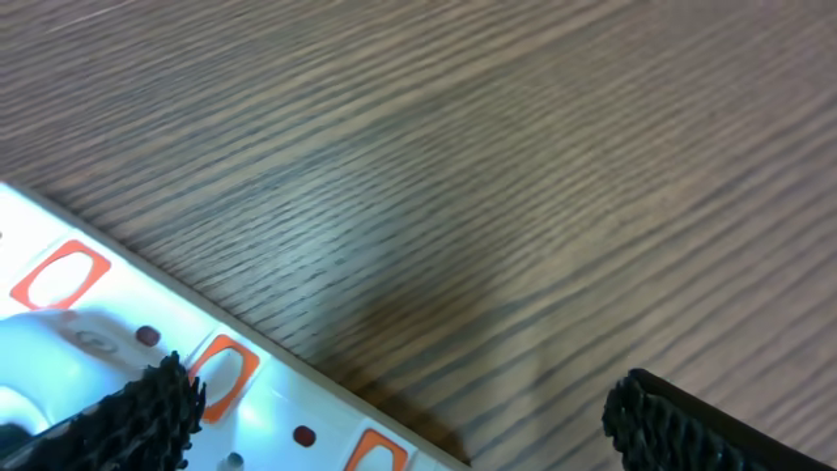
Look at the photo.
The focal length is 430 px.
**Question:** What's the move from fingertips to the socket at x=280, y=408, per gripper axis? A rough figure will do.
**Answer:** Left: 4 centimetres, then down: 3 centimetres, then forward: 2 centimetres

